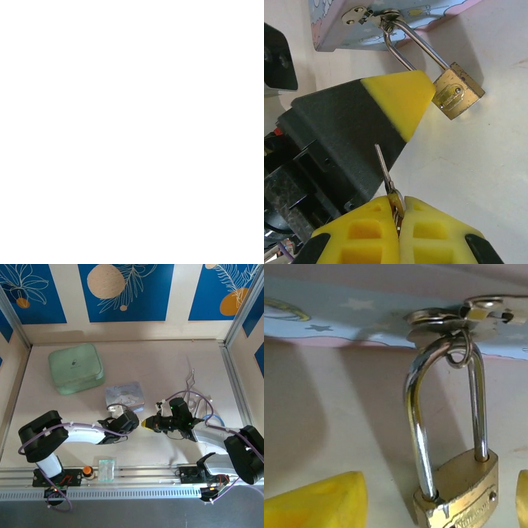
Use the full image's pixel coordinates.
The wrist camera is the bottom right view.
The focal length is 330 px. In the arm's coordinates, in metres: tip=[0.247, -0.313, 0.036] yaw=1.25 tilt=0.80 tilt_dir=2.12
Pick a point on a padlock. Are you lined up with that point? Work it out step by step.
Padlock: pixel (456, 503)
Spot straight below the gripper: (437, 485)
Error right in the picture ≈ 0.005 m
Error up in the picture ≈ -0.006 m
Picture right, in the arm's axes = (cos(yaw), sin(yaw)) = (cos(1.25), sin(1.25)) = (0.315, 0.949)
Picture up, in the arm's axes = (-sin(yaw), cos(yaw)) = (-0.949, 0.315)
Move = error right × picture right + error up × picture up = 0.005 × (0.315, 0.949) + (-0.006) × (-0.949, 0.315) = (0.007, 0.003) m
New position = tip + move = (0.247, -0.313) + (0.007, 0.003) = (0.254, -0.310) m
Length of the move = √(0.007² + 0.003²) = 0.008 m
Lined up (within 0.02 m)? 0.008 < 0.02, so yes
